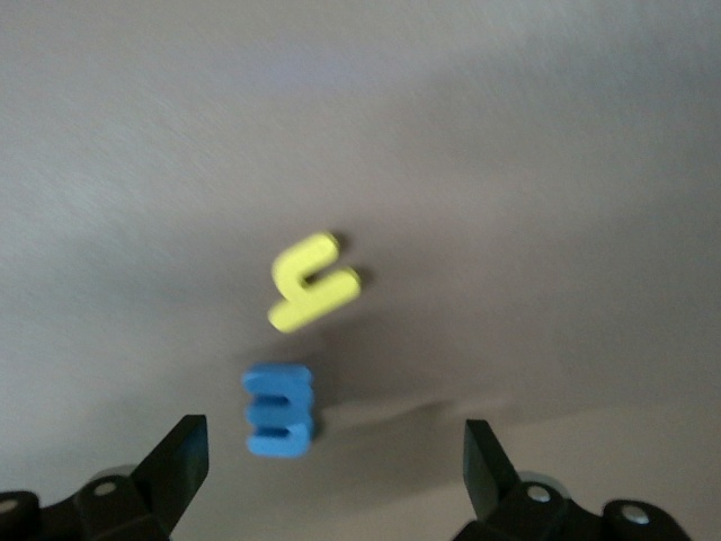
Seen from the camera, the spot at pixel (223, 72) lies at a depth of 135 millimeters.
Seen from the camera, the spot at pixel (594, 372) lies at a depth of 158 millimeters.
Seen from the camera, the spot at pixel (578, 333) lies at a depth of 153 millimeters.
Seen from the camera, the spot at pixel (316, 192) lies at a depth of 144 millimeters.
